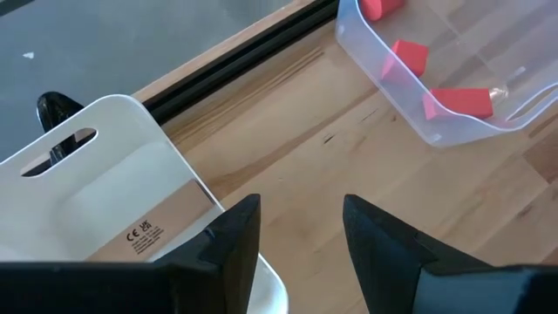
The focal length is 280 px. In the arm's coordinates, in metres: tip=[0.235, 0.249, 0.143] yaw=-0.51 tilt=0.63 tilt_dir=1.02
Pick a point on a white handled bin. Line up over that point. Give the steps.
White handled bin: at (71, 206)
Going straight down, the gripper lands at: (287, 227)
Offset right in the picture ≈ -0.196 m
Offset up in the picture ≈ 0.017 m
Picture right, in the arm's axes = (cos(yaw), sin(yaw)) = (cos(-0.51), sin(-0.51)) = (0.873, -0.488)
Picture up, in the arm's axes = (-sin(yaw), cos(yaw)) = (0.488, 0.873)
Move = offset right × picture right + offset up × picture up = -0.196 × (0.873, -0.488) + 0.017 × (0.488, 0.873) = (-0.163, 0.110) m
New position = tip + move = (0.235, 0.249) + (-0.163, 0.110) = (0.072, 0.359) m
Distance to move = √((-0.163)² + 0.110²) = 0.197 m
Lined up before moving (within 0.02 m)? 0.197 ≥ 0.02, so no
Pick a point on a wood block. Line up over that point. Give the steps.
Wood block: at (466, 100)
Going straight down, the gripper lands at: (287, 227)
Offset right in the picture ≈ 0.177 m
Offset up in the picture ≈ 0.121 m
Picture right, in the arm's axes = (cos(yaw), sin(yaw)) = (cos(-0.51), sin(-0.51)) = (0.873, -0.488)
Picture up, in the arm's axes = (-sin(yaw), cos(yaw)) = (0.488, 0.873)
Move = offset right × picture right + offset up × picture up = 0.177 × (0.873, -0.488) + 0.121 × (0.488, 0.873) = (0.214, 0.019) m
New position = tip + move = (0.235, 0.249) + (0.214, 0.019) = (0.449, 0.268) m
Distance to move = √(0.214² + 0.019²) = 0.215 m
Lined up before moving (within 0.02 m)? 0.215 ≥ 0.02, so no
